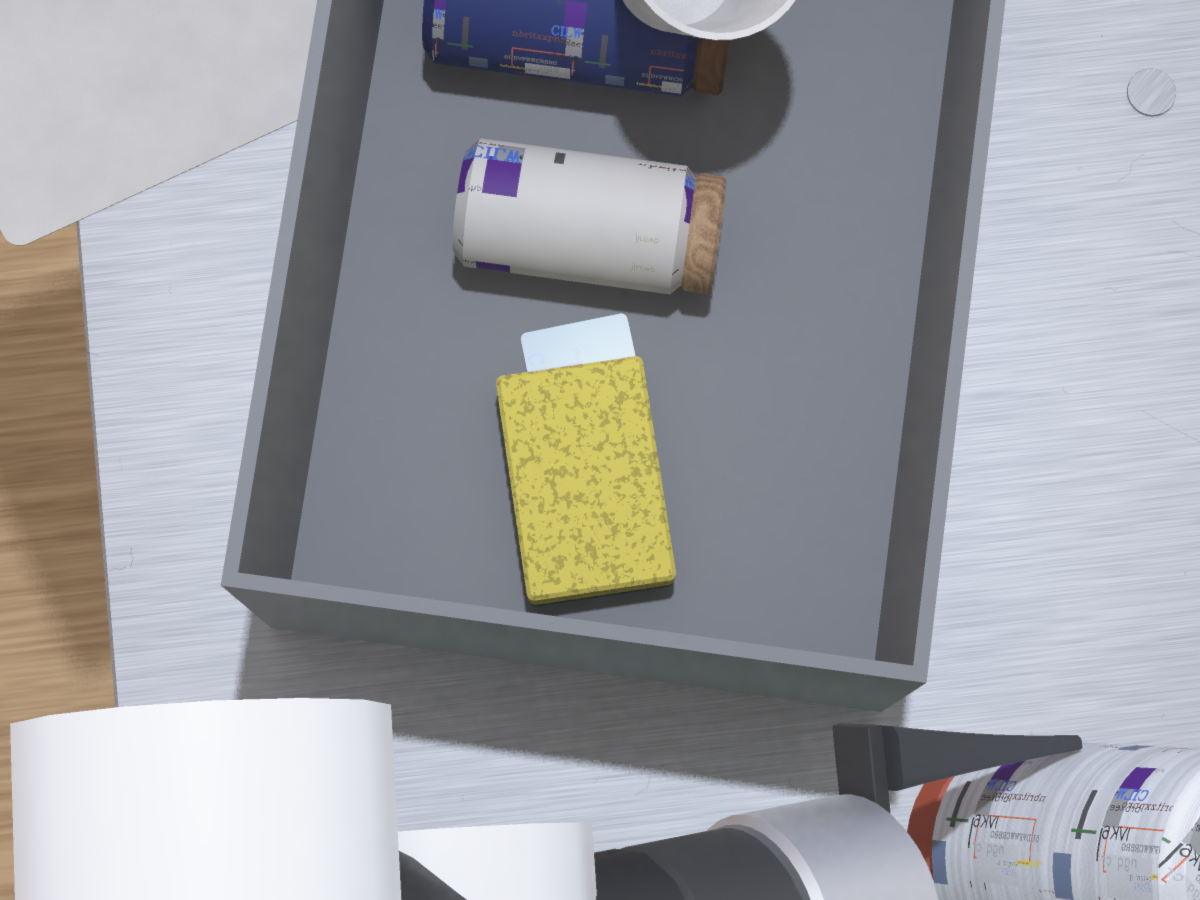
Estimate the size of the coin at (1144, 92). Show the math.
True size ~ 2.4 cm
Opposite edges: (1127, 92), (1175, 92)
Size in the image = 1175 - 1127 = 48 px
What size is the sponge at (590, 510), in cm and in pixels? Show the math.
True size ~ 11.2 cm
Opposite edges: (569, 366), (603, 595)
Size in the image = sqrt((603 - 569)**2 + (595 - 366)**2) = 232 px
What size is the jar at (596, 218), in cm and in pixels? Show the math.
True size ~ 12.7 cm
Opposite edges: (456, 200), (719, 235)
Size in the image = sqrt((719 - 456)**2 + (235 - 200)**2) = 265 px
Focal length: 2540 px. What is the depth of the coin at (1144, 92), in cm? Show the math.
Depth = focal length * true size / size in the image = 2540 * 2.4 / 48 = 127.0 cm
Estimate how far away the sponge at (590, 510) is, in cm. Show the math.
Depth = focal length * true size / size in the image = 2540 * 11.2 / 232 = 122.6 cm
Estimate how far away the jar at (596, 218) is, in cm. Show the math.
Depth = focal length * true size / size in the image = 2540 * 12.7 / 265 = 121.7 cm
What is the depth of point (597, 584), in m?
1.210
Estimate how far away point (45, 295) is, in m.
2.229
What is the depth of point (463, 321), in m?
1.262
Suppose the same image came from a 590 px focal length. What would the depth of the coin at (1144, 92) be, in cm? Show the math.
Depth = focal length * true size / size in the image = 590 * 2.4 / 48 = 29.5 cm
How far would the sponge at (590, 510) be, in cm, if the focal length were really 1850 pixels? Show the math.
Depth = focal length * true size / size in the image = 1850 * 11.2 / 232 = 89.3 cm
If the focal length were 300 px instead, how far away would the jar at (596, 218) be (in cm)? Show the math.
Depth = focal length * true size / size in the image = 300 * 12.7 / 265 = 14.4 cm
